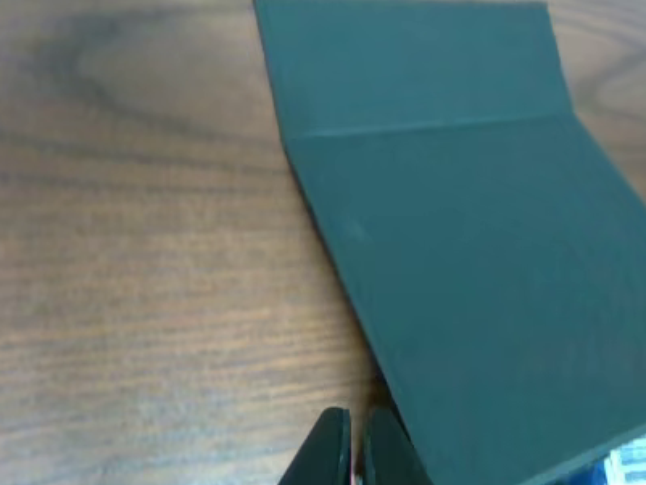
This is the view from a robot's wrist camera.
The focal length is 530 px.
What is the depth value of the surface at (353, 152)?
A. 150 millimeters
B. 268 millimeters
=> B
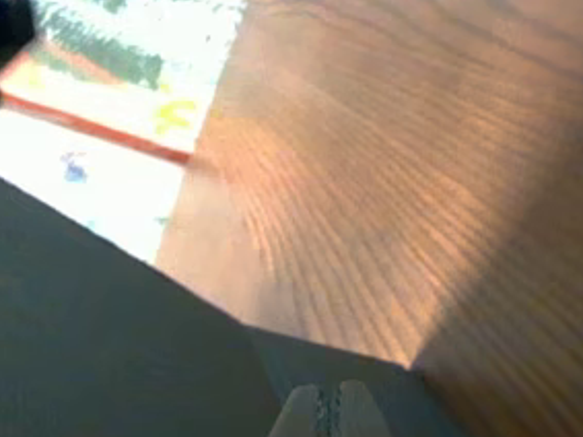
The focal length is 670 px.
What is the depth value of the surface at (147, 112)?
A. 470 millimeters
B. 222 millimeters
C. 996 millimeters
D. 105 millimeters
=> C
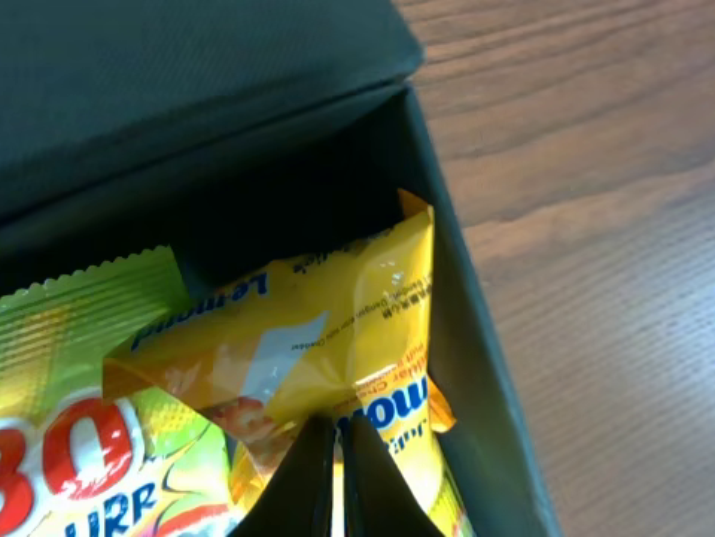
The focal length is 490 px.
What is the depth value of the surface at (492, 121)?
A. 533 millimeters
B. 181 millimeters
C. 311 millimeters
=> B
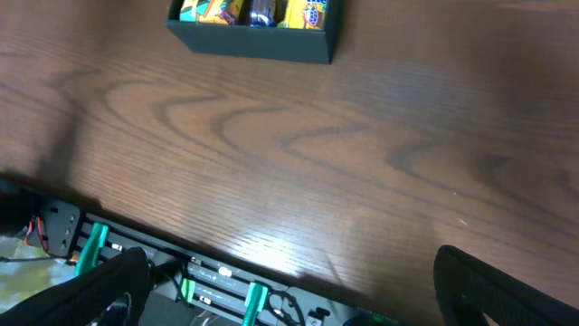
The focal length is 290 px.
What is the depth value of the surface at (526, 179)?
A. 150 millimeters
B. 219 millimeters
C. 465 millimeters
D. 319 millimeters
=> D
